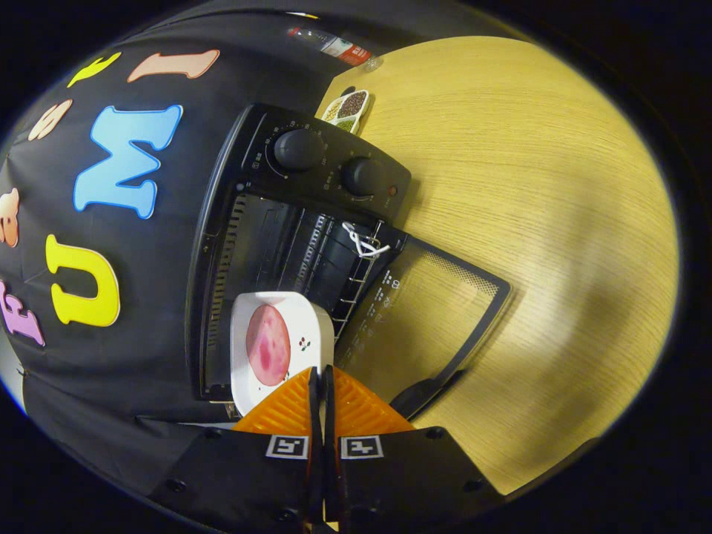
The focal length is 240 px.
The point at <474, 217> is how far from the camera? Approx. 19.7 cm.
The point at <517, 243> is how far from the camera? Approx. 16.4 cm.
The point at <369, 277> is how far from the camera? Approx. 23.4 cm.
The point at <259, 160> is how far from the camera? Approx. 14.2 cm.
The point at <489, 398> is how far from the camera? Approx. 15.0 cm.
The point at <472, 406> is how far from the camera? Approx. 15.7 cm.
